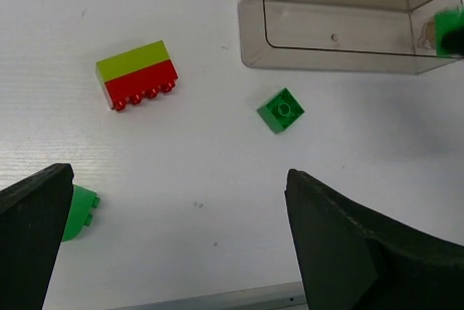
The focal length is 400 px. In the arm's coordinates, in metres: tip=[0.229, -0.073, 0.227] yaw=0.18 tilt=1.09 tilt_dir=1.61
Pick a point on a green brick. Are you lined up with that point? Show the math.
Green brick: pixel (280, 112)
Going straight down, the gripper lands at: (124, 193)
Offset right in the image ~ 0.146 m
Offset up in the image ~ 0.079 m
Image right, in the arm's axes = (cos(yaw), sin(yaw)) = (cos(0.18), sin(0.18)) = (0.984, 0.179)
Image up, in the arm's axes = (-sin(yaw), cos(yaw)) = (-0.179, 0.984)
Move = offset right * image right + offset up * image up = 0.146 * (0.984, 0.179) + 0.079 * (-0.179, 0.984) = (0.130, 0.104) m
Target = tip + move = (0.229, -0.073) + (0.130, 0.104) = (0.359, 0.031) m
Length of the move = sqrt(0.130**2 + 0.104**2) = 0.166 m
Lined up (within 0.02 m)? 0.166 >= 0.02, so no
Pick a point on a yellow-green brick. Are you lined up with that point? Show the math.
Yellow-green brick: pixel (145, 56)
Going straight down, the gripper lands at: (124, 193)
Offset right in the image ~ 0.010 m
Offset up in the image ~ 0.119 m
Image right, in the arm's axes = (cos(yaw), sin(yaw)) = (cos(0.18), sin(0.18)) = (0.984, 0.179)
Image up, in the arm's axes = (-sin(yaw), cos(yaw)) = (-0.179, 0.984)
Move = offset right * image right + offset up * image up = 0.010 * (0.984, 0.179) + 0.119 * (-0.179, 0.984) = (-0.011, 0.119) m
Target = tip + move = (0.229, -0.073) + (-0.011, 0.119) = (0.218, 0.046) m
Length of the move = sqrt((-0.011)**2 + 0.119**2) = 0.120 m
Lined up (within 0.02 m)? 0.120 >= 0.02, so no
